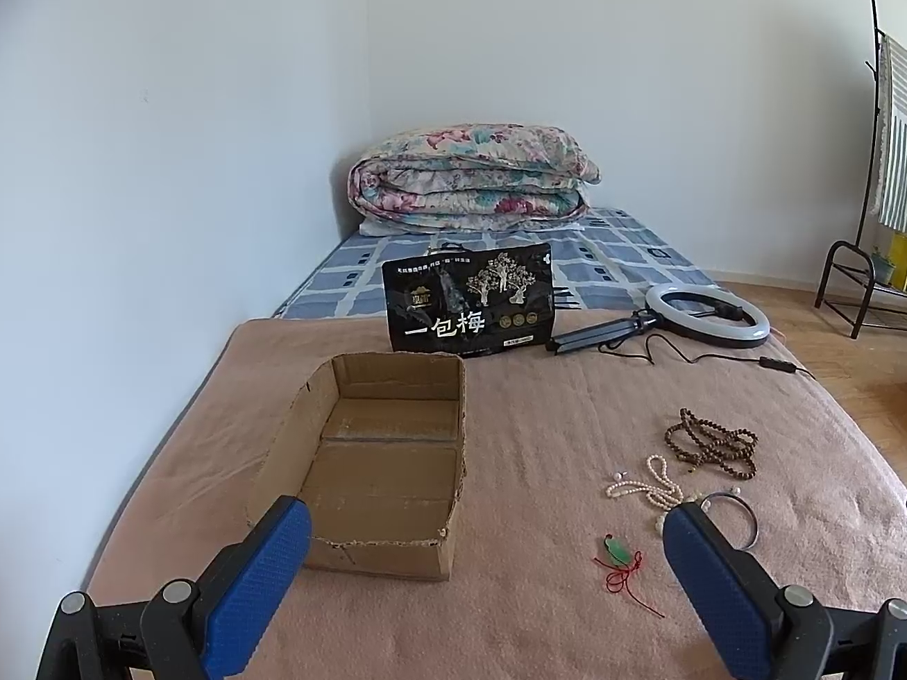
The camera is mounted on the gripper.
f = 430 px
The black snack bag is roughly 14.7 centimeters across.
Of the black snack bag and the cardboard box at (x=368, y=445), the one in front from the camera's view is the cardboard box.
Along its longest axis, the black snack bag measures 23.4 centimeters.
